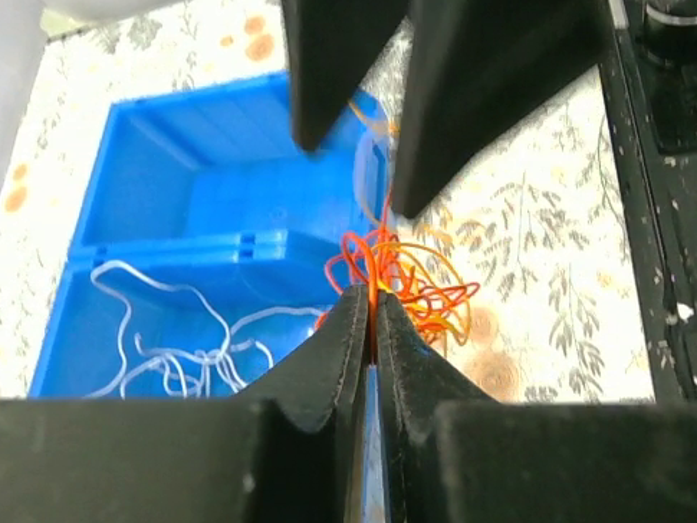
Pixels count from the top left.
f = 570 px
Between the spot at pixel (558, 219) and the spot at pixel (538, 36), the greater distance from the camera belongs to the spot at pixel (558, 219).
For the spot at pixel (265, 137) versus the spot at pixel (286, 290), closer to the camera is the spot at pixel (286, 290).
The spot at pixel (577, 250) sits 0.420 metres from the camera.
A straight line from the spot at pixel (286, 290) to the spot at pixel (265, 137) would be 0.159 metres long.
